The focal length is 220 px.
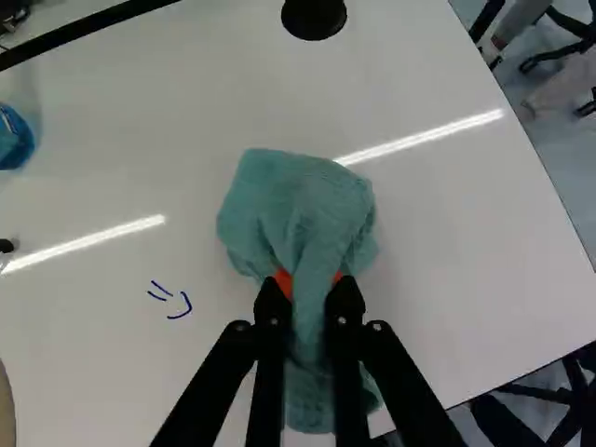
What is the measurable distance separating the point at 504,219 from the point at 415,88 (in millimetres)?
194

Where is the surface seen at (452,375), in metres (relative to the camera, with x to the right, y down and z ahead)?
(0.155, 0.153, 0.233)

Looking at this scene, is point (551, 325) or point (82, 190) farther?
point (82, 190)

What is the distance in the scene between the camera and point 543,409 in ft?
2.870

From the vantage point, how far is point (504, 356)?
0.235 metres

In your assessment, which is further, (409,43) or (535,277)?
(409,43)

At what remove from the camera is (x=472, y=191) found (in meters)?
0.264

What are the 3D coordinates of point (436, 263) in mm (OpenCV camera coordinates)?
(147, 35, 251)

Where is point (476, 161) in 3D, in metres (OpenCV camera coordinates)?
(0.208, -0.086, 0.269)

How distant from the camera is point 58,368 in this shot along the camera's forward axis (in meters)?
0.229

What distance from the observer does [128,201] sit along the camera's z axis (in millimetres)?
264

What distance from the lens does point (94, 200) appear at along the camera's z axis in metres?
0.264

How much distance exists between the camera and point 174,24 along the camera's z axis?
11.98 inches

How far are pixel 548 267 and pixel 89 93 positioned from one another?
0.614m

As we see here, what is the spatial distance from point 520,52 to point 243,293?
1.887 meters

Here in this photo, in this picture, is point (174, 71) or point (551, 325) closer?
point (551, 325)

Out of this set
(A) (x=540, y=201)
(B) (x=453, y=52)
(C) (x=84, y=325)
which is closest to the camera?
(C) (x=84, y=325)

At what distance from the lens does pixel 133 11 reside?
1.015 ft

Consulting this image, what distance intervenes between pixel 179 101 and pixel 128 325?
27.5 centimetres

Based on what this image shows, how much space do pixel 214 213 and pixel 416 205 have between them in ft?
0.781

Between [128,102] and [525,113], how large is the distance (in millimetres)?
1391

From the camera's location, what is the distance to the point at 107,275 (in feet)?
0.819

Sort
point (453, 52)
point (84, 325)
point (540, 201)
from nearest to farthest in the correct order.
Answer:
point (84, 325)
point (540, 201)
point (453, 52)
